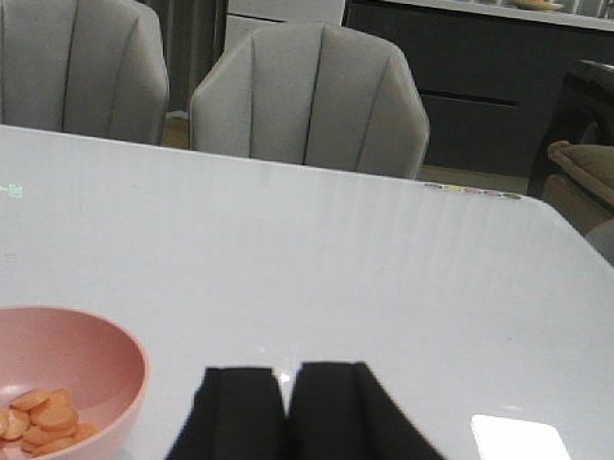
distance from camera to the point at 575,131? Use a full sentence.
Along the camera's viewing axis, the point at 575,131 is 1.96 meters out.

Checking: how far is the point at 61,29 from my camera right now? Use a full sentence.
Relative to the camera, the point at 61,29 sits at a depth of 1.33 meters.

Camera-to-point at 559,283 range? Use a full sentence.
The camera is separated from the point at 559,283 by 0.68 meters.

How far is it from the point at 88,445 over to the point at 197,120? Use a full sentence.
Measured point to point, the point at 88,445 and the point at 197,120 are 1.01 meters apart.

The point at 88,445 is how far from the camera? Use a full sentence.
Measured from the camera, the point at 88,445 is 0.28 meters away.

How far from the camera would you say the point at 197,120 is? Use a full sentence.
The distance from the camera to the point at 197,120 is 1.23 meters.

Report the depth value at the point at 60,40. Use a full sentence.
The image puts the point at 60,40 at a depth of 1.33 meters.

